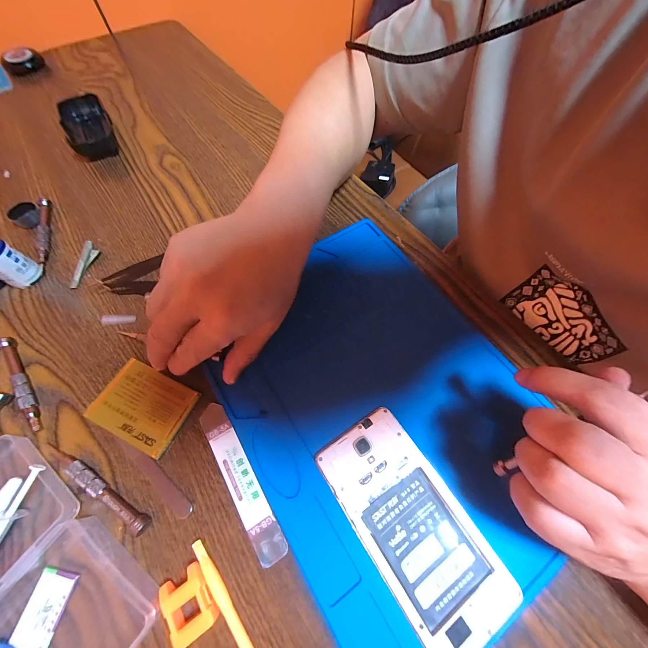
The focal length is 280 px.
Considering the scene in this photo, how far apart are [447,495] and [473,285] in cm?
19.6

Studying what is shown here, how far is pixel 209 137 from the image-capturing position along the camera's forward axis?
37.7 cm

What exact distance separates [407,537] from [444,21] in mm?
395

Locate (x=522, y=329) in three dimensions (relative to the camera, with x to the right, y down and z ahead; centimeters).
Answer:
(19.3, 0.5, 26.9)

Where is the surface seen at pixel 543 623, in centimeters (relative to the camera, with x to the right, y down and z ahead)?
(14.1, 19.2, 17.7)

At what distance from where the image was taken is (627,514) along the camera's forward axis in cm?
13.5

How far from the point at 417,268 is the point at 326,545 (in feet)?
0.833

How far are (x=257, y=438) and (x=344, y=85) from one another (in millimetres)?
328

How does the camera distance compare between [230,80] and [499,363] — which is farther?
[230,80]

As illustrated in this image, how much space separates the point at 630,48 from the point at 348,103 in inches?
7.60

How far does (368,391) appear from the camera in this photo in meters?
0.237

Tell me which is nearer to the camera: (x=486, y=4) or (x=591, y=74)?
(x=591, y=74)

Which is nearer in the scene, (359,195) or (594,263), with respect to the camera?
(594,263)

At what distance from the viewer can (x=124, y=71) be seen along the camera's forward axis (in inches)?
17.77

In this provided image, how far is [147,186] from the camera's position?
34.2 centimetres

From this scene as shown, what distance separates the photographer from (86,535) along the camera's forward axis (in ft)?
0.624

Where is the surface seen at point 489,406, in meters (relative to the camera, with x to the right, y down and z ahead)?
(0.140, 0.069, 0.233)

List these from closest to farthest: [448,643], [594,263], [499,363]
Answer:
1. [448,643]
2. [594,263]
3. [499,363]

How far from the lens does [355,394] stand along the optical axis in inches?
9.28

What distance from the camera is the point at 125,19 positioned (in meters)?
0.521

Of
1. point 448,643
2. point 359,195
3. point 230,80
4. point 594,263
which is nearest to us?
point 448,643

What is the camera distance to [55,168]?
352mm

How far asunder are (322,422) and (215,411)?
0.284 ft
